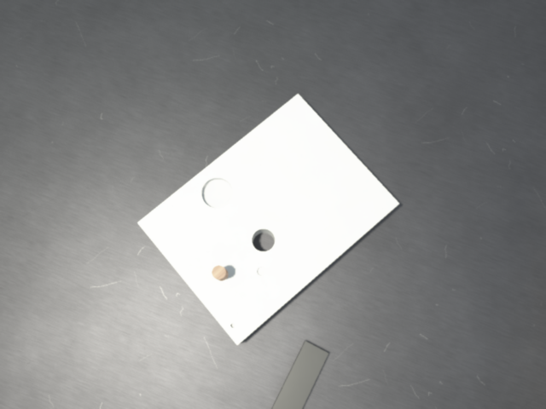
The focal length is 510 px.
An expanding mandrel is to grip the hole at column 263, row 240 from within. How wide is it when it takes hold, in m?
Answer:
0.023
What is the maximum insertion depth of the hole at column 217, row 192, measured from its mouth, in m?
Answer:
0.009
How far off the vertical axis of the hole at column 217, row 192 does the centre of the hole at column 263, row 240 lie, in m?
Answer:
0.067
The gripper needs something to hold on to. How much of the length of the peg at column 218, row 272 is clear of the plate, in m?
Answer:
0.029
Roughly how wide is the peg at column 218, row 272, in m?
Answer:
0.013
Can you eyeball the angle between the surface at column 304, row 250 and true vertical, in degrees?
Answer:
90
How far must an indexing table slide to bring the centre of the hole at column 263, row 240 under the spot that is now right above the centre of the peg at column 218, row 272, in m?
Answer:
0.053
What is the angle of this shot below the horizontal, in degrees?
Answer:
78
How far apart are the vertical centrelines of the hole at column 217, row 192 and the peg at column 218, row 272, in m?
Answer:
0.082
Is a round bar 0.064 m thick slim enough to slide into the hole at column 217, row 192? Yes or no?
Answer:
No
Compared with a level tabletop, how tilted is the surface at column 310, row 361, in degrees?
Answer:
0
